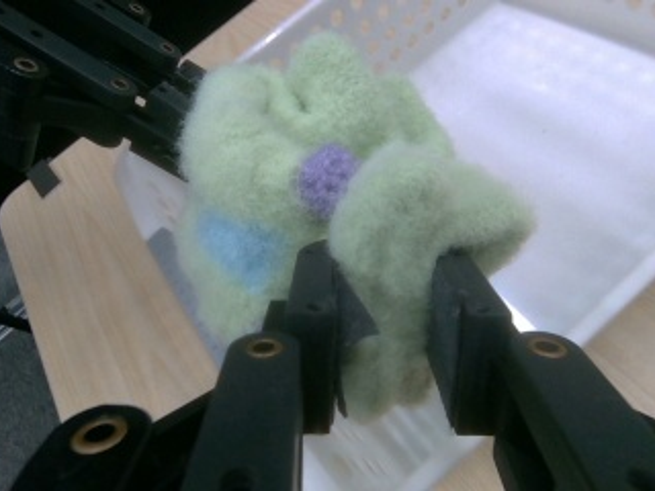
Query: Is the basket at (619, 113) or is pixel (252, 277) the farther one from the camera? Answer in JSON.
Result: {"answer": "basket at (619, 113)"}
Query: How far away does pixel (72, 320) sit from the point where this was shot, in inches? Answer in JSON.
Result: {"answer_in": 11.9}
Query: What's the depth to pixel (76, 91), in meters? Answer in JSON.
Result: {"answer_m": 0.131}
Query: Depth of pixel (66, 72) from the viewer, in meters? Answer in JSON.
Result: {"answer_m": 0.127}
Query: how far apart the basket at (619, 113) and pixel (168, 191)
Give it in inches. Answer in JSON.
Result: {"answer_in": 9.6}
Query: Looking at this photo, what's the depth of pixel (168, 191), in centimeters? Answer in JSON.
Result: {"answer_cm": 21.3}
